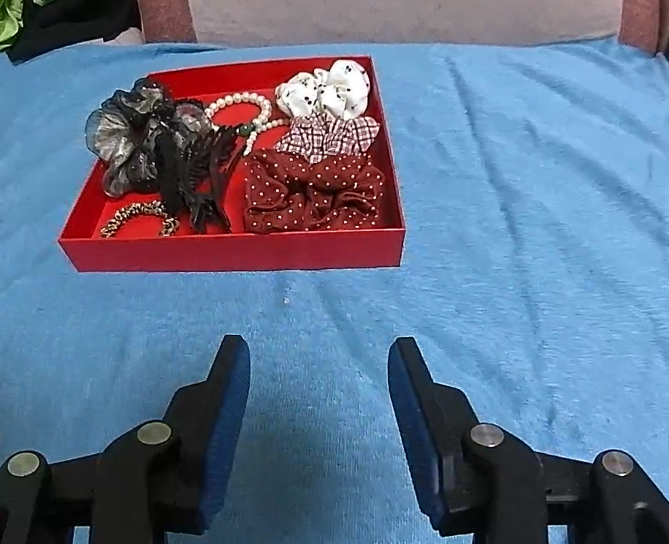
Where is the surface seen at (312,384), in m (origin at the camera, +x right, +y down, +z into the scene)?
(-0.012, 0.063, 0.243)

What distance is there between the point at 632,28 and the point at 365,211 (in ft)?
1.871

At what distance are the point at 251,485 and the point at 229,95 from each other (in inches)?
13.92

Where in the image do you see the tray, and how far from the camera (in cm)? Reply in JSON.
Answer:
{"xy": [237, 251], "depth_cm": 27.6}

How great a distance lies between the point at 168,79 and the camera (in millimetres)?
412

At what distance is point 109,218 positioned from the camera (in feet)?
1.058

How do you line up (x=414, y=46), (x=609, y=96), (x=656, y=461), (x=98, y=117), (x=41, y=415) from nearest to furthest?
(x=656, y=461) → (x=41, y=415) → (x=98, y=117) → (x=609, y=96) → (x=414, y=46)

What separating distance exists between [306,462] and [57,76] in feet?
1.896

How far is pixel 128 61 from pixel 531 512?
24.79 inches

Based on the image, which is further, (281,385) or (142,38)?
(142,38)

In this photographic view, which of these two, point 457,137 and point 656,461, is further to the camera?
point 457,137

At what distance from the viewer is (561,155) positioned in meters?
0.354

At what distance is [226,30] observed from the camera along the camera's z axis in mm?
532

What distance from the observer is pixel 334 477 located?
0.686 ft

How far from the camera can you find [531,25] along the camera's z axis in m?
0.509

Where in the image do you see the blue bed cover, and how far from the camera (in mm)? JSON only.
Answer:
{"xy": [544, 313], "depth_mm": 264}

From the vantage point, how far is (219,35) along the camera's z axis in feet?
1.762

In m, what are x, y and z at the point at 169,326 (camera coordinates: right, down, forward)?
(-0.103, 0.035, 0.267)

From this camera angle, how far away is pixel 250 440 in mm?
222
